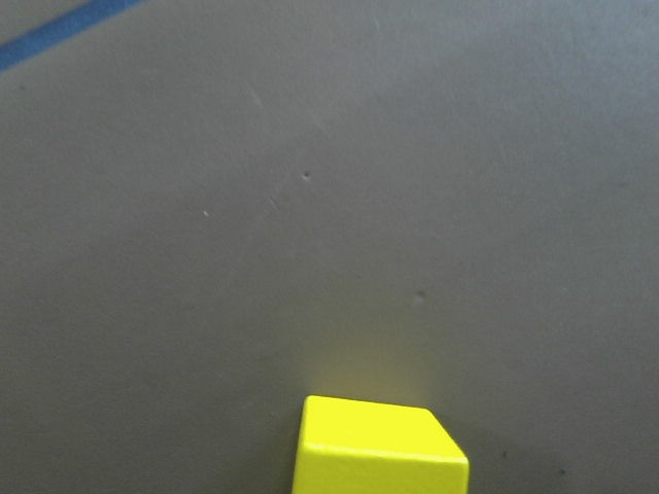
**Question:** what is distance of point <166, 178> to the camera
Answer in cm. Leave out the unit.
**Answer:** 18.4

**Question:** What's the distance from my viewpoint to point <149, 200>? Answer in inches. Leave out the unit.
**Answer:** 7.2

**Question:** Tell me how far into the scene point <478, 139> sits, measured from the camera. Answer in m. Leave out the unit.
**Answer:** 0.189

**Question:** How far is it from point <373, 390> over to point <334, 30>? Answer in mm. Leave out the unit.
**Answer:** 141

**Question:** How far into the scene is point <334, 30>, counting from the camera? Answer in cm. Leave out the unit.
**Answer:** 18.8

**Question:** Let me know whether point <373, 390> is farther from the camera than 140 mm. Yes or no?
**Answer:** Yes.

